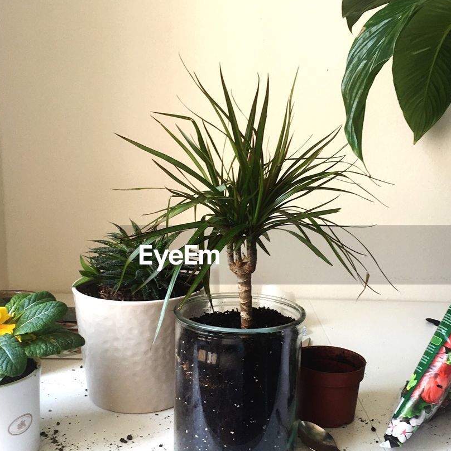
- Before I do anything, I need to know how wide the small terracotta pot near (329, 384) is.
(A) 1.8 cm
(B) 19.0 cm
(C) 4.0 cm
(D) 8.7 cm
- D
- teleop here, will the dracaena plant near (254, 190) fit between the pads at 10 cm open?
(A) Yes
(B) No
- B
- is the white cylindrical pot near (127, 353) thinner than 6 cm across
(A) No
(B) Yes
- A
